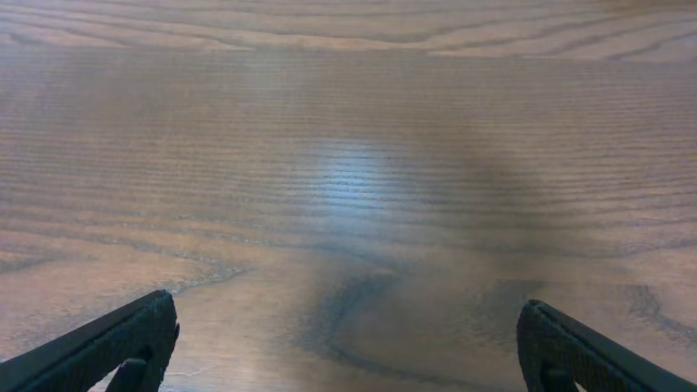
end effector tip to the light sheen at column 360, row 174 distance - 13.8 cm
